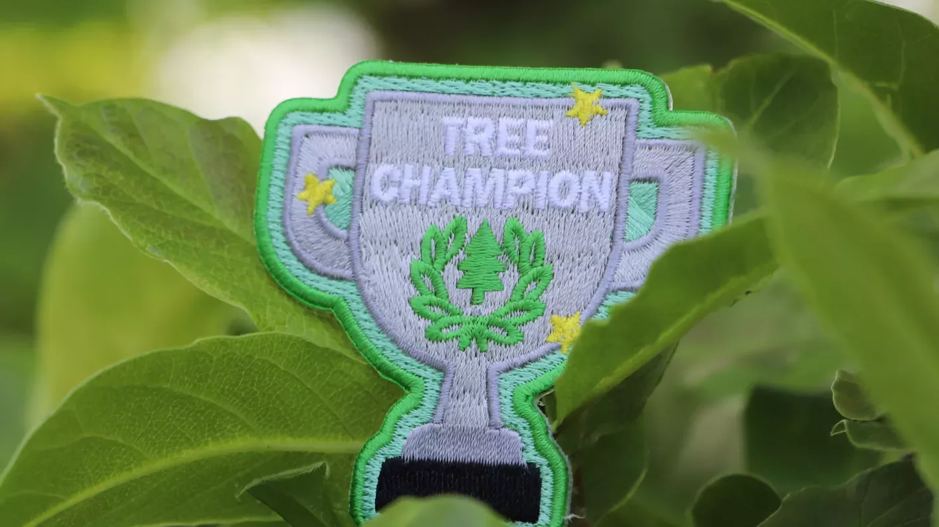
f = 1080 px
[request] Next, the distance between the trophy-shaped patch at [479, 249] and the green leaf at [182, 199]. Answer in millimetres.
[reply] Roughly 48 mm
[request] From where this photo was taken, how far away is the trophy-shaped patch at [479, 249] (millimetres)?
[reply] Roughly 165 mm
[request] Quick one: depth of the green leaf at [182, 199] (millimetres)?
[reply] Roughly 171 mm
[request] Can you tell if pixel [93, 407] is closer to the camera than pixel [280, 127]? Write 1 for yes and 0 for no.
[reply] 1
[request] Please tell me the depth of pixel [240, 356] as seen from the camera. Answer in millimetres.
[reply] Roughly 156 mm
